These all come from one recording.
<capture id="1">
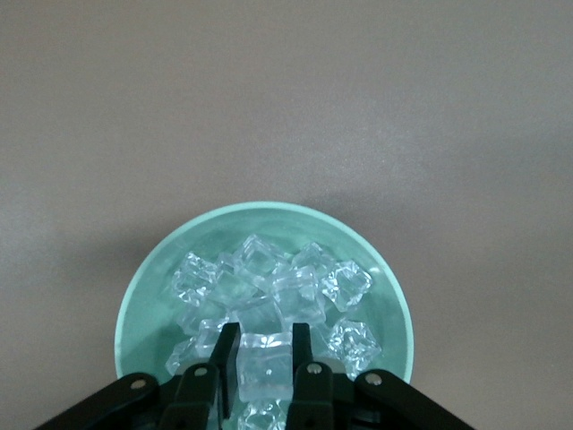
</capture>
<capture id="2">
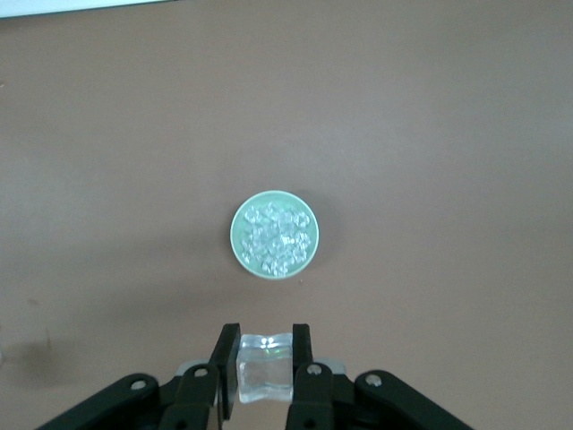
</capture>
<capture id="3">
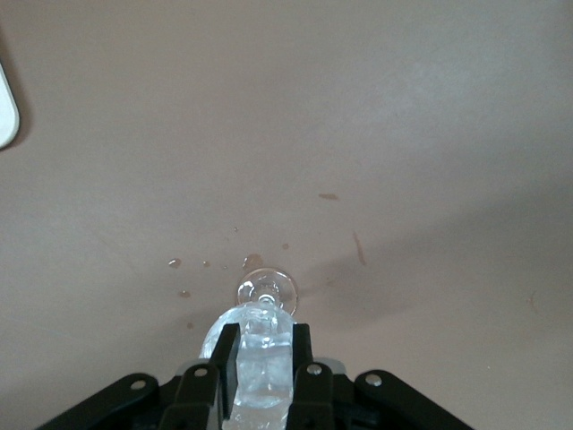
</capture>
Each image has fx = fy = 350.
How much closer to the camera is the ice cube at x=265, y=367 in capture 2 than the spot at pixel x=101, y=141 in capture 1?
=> 0.048 metres
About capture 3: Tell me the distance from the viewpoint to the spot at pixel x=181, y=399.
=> 0.099 metres
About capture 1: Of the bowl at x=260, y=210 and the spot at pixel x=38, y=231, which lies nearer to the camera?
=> the bowl at x=260, y=210
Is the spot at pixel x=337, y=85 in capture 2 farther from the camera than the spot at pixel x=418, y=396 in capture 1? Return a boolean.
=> true
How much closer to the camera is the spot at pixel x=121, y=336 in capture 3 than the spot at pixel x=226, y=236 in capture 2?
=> 0.179 metres
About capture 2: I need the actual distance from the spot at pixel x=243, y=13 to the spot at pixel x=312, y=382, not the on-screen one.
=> 0.587 metres
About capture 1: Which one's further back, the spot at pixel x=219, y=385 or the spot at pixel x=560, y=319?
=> the spot at pixel x=560, y=319
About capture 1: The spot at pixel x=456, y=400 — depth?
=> 0.212 metres
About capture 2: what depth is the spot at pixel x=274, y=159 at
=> 0.570 metres
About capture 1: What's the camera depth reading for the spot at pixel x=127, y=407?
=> 0.099 metres
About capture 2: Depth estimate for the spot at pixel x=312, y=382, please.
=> 0.110 metres
